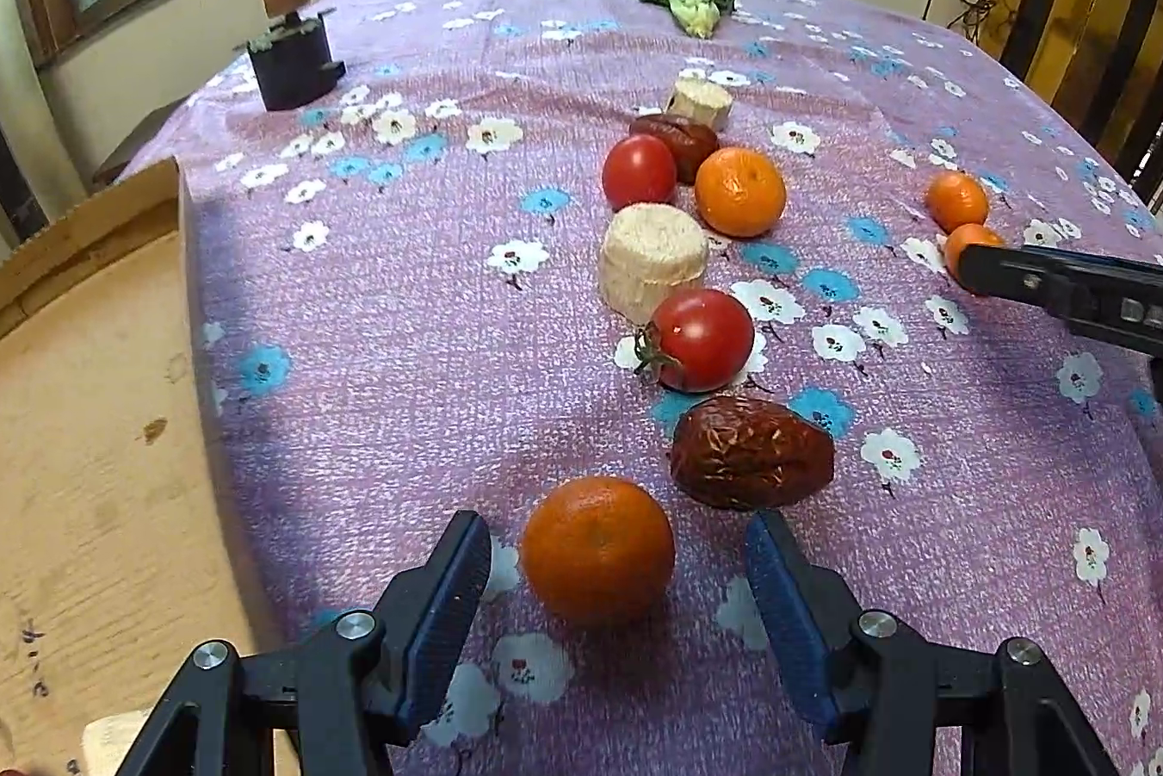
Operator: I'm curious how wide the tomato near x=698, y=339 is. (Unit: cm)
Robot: ~3.0 centimetres
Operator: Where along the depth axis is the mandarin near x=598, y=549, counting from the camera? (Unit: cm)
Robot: ~10.7 centimetres
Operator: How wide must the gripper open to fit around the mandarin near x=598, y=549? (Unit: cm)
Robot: ~3.5 centimetres
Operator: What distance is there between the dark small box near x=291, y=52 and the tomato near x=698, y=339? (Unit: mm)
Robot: ~330 millimetres
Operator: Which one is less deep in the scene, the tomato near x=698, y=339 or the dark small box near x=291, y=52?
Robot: the tomato
